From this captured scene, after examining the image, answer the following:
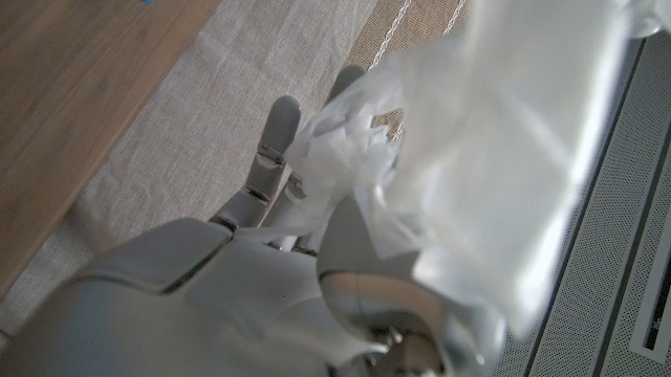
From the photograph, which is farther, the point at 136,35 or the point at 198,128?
the point at 198,128

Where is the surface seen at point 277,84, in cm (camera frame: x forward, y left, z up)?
(43.1, 11.6, 19.2)

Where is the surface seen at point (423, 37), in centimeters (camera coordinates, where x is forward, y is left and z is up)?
(51.3, -18.3, 32.5)

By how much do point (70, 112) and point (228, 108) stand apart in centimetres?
18.8

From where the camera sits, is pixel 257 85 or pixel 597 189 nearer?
pixel 257 85

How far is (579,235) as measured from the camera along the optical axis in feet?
3.54

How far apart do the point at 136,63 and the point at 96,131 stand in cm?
10.1

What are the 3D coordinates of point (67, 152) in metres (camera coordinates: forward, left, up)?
(0.291, 0.340, 0.051)

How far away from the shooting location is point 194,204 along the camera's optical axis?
15.24 inches

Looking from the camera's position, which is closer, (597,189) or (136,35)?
(136,35)

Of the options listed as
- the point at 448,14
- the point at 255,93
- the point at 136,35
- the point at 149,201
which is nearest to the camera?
the point at 136,35

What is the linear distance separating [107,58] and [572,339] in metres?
1.53

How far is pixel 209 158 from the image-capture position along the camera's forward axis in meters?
0.40

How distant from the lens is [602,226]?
1031 mm

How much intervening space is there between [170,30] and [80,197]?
0.873 ft

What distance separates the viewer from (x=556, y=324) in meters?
0.99

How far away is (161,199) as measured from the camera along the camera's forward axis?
1.228 feet

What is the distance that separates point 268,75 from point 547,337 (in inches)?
54.58

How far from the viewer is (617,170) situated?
3.542 ft

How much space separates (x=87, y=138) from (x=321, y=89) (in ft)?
1.16

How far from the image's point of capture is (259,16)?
16.69 inches

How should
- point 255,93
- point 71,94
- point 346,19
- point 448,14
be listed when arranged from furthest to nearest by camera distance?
1. point 448,14
2. point 346,19
3. point 255,93
4. point 71,94

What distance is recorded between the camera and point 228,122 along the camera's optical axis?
0.41 meters
